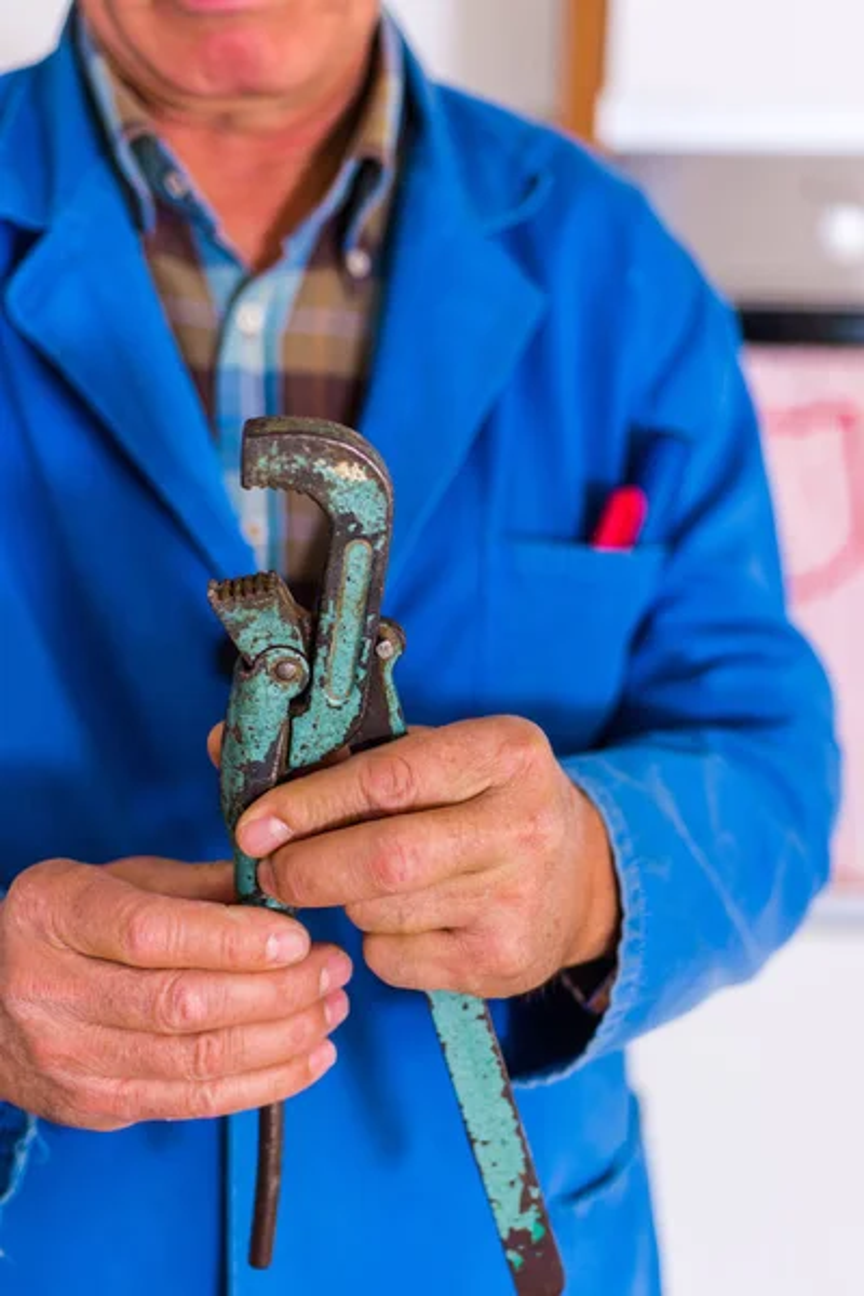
**Question:** I'm checking: the shirt collar seen at column 180, row 191 further than 60 cm from the camera? (yes/no)
**Answer:** Yes

**Question:** I'm checking: the rusty pipe wrench seen at column 353, row 711 further than 29 cm from the camera? (yes/no)
**Answer:** Yes

**Question:** I'm checking: the spot at pixel column 690, row 618 further than 200 cm from the camera? (yes/no)
**Answer:** No

**Question:** I'm checking: the spot at pixel column 128, row 5 further than 140 cm from the camera? (yes/no)
**Answer:** No

**Question:** I'm checking: the spot at pixel column 582, row 292 further than 70 cm from the camera? (yes/no)
**Answer:** Yes

**Question:** I'm checking: the spot at pixel column 141, row 1040 further than 200 cm from the camera? (yes/no)
**Answer:** No

